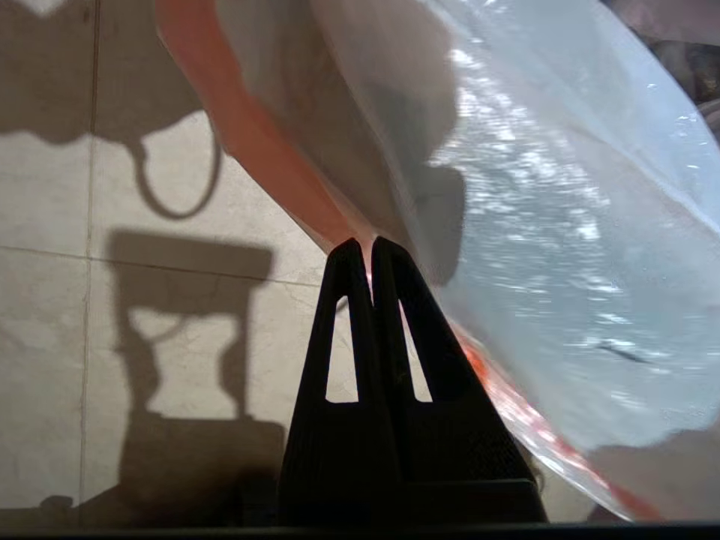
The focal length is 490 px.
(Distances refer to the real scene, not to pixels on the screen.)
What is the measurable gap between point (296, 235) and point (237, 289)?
0.08 m

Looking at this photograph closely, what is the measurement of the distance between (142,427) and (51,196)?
270mm

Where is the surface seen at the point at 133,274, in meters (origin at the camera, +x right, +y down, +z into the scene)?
(-0.208, 0.004, 0.432)

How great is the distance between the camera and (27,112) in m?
0.35

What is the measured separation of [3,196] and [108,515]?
409 millimetres

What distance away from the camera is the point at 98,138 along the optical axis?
37.1 cm

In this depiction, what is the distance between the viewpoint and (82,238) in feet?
1.32

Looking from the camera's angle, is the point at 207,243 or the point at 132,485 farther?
the point at 132,485

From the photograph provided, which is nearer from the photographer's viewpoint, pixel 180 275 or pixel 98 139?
pixel 98 139

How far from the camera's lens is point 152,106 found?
371 mm

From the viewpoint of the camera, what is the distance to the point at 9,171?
365 mm

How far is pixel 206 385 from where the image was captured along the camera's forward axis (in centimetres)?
51.1

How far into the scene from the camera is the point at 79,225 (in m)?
0.40

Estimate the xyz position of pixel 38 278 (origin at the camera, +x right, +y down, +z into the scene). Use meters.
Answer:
(-0.286, 0.008, 0.411)

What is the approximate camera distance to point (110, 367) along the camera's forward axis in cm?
47.1

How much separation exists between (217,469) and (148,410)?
4.90 inches

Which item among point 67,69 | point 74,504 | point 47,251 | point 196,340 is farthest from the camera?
point 74,504

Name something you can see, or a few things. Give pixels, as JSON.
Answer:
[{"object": "new bag", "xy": [556, 224]}]
